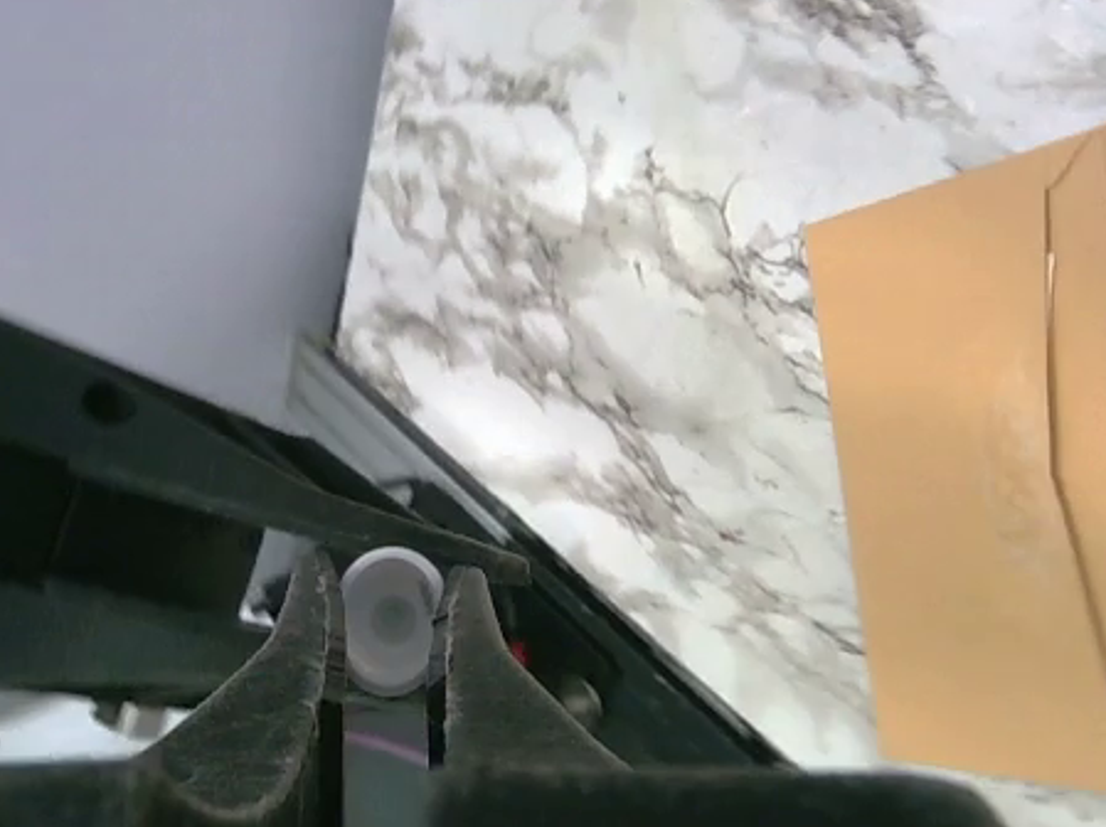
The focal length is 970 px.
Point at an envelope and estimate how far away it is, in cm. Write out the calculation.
Location: (1025, 313)
Edges: (1005, 160), (1096, 788)
Apparent size = sqrt((1096 - 1005)^2 + (788 - 160)^2) = 635 px
Physical size: about 21.9 cm
Depth = focal length * physical size / apparent size = 970 * 21.9 / 635 = 33.5 cm
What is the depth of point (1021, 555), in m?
0.34
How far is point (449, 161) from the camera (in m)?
0.59
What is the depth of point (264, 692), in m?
0.09
